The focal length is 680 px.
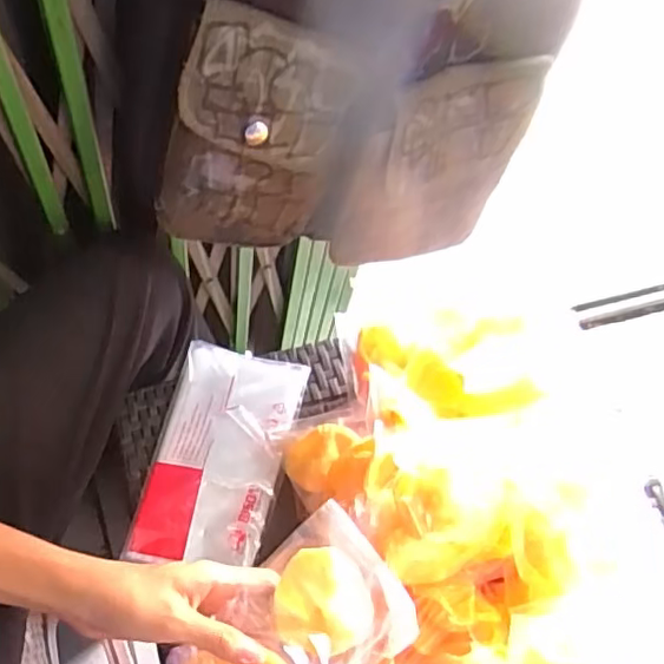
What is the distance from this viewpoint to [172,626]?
36.0cm

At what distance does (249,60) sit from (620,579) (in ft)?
1.502

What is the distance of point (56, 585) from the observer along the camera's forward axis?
35.3 centimetres

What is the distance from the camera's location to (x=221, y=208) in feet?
1.689

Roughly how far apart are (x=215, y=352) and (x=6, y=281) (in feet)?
0.725

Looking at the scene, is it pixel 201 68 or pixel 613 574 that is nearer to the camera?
pixel 201 68

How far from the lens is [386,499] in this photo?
1.558 feet

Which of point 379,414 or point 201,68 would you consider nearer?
point 201,68

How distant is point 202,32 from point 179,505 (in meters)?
0.330

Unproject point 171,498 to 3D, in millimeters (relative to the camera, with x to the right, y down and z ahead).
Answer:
(-132, 138, 536)

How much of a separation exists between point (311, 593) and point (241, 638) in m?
0.051

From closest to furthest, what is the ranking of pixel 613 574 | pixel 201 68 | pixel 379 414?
pixel 201 68 → pixel 379 414 → pixel 613 574

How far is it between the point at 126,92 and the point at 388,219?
215 millimetres

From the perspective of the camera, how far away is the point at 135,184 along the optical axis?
589mm

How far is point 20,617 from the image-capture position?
435mm

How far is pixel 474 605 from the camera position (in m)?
0.465

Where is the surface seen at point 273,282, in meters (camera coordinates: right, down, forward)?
(-0.072, -0.051, 0.805)

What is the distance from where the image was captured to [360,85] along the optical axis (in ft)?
1.522

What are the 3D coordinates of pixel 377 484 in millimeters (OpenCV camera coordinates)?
(31, 108, 477)

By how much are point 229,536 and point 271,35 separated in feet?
1.132

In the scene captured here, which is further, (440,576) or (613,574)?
(613,574)

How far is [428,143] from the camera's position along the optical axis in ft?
1.609

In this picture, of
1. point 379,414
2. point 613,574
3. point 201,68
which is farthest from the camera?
point 613,574
